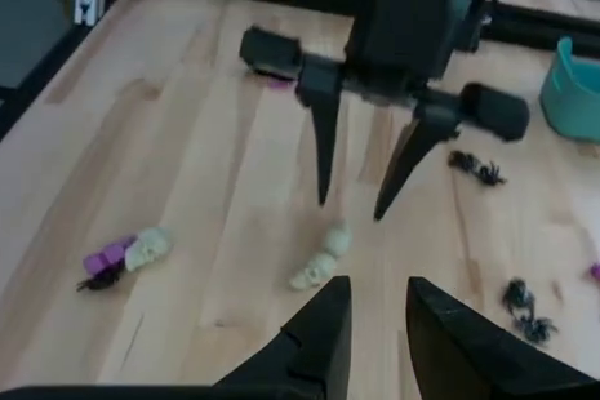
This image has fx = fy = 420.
* **lateral correction for the black spider @ (102, 281) (centimeters):** 16.8 to the left
